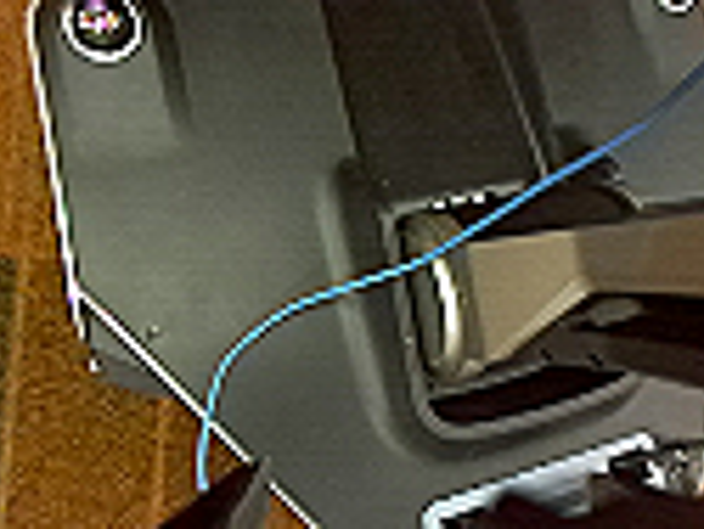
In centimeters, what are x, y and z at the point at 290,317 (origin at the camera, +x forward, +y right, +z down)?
(38.2, -4.6, 4.0)

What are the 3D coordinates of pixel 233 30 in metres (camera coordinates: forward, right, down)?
(0.409, -0.095, -0.188)

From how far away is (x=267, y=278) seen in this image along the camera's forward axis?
1.268 ft

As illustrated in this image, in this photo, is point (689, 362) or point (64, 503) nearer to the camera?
point (689, 362)

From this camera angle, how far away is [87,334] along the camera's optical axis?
37.3cm

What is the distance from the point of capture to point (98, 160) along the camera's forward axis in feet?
1.231

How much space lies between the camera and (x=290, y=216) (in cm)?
39.6

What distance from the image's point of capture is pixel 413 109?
0.464 meters

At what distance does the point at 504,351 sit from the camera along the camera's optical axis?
0.980 ft

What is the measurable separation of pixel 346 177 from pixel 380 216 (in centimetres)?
4.6

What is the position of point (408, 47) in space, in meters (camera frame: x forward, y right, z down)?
(0.480, 0.053, -0.204)

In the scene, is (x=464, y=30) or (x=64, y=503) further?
(x=64, y=503)

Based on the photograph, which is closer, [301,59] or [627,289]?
[627,289]

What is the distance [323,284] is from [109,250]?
0.158m

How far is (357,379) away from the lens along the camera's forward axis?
0.389 m

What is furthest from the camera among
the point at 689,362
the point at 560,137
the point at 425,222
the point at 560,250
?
the point at 560,137

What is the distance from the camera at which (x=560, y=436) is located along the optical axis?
17.37 inches

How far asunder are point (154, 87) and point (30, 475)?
0.508 meters

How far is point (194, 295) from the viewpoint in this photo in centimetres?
37.5

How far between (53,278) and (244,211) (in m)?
0.368

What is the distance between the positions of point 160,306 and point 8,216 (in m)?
0.374

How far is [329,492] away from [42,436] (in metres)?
0.431

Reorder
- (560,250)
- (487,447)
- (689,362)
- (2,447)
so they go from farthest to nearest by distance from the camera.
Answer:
(2,447)
(487,447)
(560,250)
(689,362)
